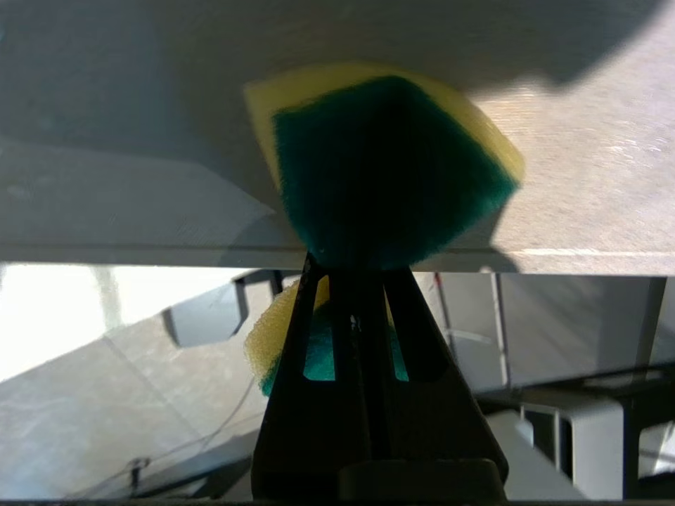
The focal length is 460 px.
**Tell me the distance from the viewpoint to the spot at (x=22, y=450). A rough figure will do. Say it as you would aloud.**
One hundred forty centimetres.

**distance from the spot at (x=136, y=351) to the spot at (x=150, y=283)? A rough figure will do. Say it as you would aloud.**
One hundred twenty-three centimetres.

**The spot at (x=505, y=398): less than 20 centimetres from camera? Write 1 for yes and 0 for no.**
0

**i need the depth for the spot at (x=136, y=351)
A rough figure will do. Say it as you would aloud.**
One hundred thirty-four centimetres.

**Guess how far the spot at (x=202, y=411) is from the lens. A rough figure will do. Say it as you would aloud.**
One hundred fifty-two centimetres.

